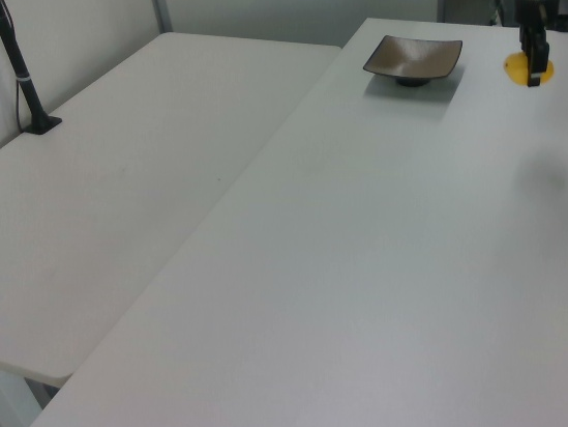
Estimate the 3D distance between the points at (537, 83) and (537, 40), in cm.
9.3
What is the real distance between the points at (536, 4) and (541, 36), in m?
0.061
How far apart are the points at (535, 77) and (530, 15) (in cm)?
12.2
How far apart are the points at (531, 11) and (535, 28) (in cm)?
3.2
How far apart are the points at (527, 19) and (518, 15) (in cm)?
1.7
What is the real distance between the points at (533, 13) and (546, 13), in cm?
2.2
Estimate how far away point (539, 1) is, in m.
1.079
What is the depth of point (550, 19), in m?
1.078
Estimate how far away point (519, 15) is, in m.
1.084
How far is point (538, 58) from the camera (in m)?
1.093
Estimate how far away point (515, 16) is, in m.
1.096
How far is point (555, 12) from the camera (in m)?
1.077
